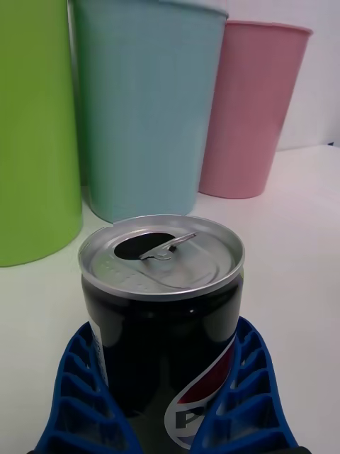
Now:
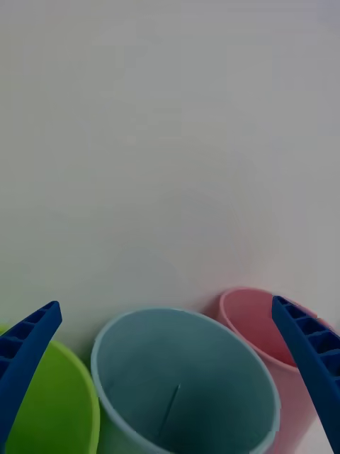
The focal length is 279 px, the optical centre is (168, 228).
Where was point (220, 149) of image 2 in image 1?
out of view
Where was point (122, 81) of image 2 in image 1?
out of view
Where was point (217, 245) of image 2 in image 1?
out of view
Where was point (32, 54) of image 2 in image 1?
out of view
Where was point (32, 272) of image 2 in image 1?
out of view
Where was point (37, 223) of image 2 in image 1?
out of view
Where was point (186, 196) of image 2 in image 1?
out of view
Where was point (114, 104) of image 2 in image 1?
out of view
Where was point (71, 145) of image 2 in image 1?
out of view
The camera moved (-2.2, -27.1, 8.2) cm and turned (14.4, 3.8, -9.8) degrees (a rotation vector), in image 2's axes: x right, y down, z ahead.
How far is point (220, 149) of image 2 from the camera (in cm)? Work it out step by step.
In image 1: out of view, so can't triangulate
Depth by eye ≈ 30.8 cm
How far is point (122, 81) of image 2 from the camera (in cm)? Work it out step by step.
In image 1: out of view, so can't triangulate
Depth by eye ≈ 22.8 cm
